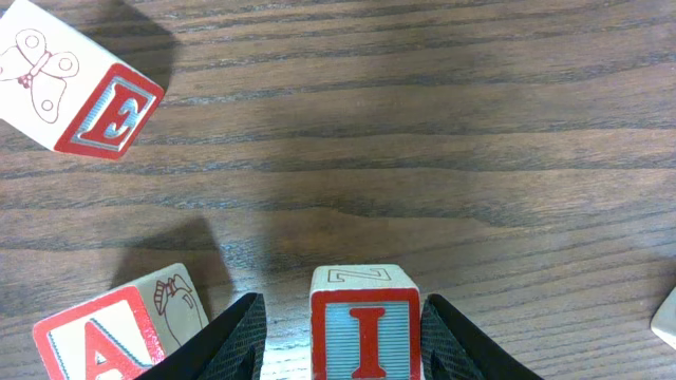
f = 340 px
Input: depth from camera for the point at (308, 201)
Use centimeters.
Output: 12.1 centimeters
Input: I'd like the distance from the camera to the point at (385, 261). Use centimeters.
Output: 12.1 centimeters
Input: What's the depth to the point at (182, 314)? Use centimeters.
Output: 10.4 centimeters
Input: If I'm looking through this camera, how far away is the point at (248, 306)? Use centimeters.
Output: 8.3 centimeters
Input: What's the depth of the point at (196, 302) in this frame? Use centimeters.
Output: 11.6 centimeters
